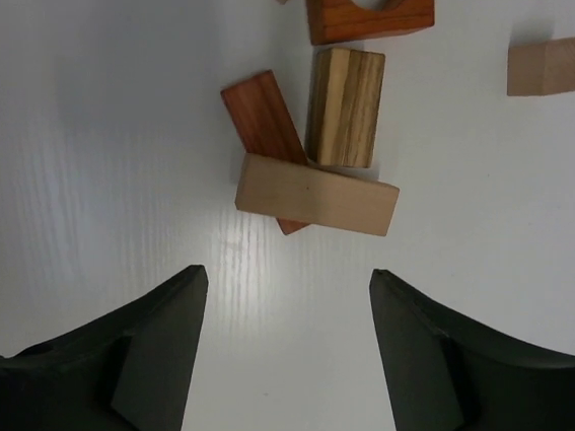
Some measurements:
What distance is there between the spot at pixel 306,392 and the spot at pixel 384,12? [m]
0.247m

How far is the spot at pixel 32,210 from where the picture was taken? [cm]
21.8cm

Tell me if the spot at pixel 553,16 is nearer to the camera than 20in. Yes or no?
yes

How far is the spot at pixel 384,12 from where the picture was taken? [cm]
19.7cm

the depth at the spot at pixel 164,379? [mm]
103mm

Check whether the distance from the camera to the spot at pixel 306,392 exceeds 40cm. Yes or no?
no

